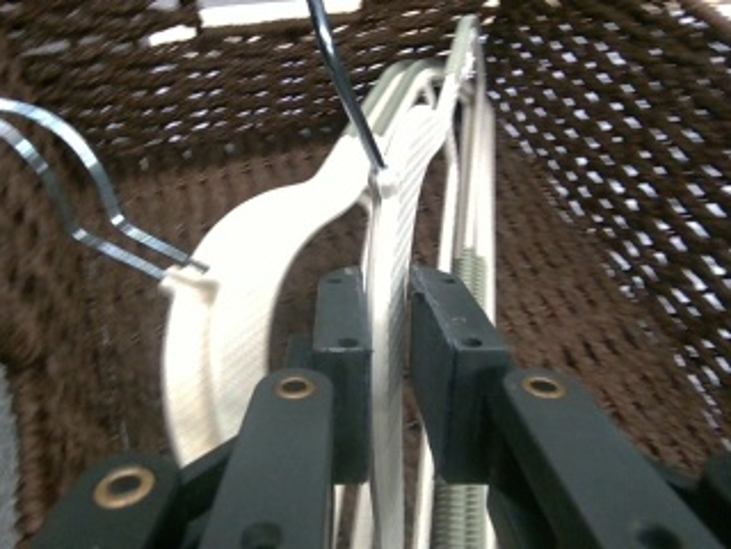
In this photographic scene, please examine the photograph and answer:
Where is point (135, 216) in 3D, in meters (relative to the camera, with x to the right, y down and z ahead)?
(-0.118, -0.030, 0.249)

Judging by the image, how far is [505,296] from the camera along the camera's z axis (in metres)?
0.251

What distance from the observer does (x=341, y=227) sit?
0.261 m

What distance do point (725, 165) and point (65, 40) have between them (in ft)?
0.908

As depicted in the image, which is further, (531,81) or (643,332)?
(531,81)

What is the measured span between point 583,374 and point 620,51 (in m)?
0.148

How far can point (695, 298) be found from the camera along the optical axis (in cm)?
22.7

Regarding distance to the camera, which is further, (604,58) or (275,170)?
(275,170)

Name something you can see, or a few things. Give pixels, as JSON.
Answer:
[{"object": "white hanger", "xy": [252, 284]}, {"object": "silver hook", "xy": [39, 117]}]

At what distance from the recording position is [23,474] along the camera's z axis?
0.398ft

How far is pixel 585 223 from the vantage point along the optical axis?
278mm

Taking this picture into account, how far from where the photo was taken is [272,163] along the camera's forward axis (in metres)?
0.279

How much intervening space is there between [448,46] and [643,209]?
5.59 inches

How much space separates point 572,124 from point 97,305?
0.255 meters

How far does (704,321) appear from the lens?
0.226m

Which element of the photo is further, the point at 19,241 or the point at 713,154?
the point at 713,154

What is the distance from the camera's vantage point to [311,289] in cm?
24.0

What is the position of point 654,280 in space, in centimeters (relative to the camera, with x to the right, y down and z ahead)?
(14.1, 0.3, 24.7)
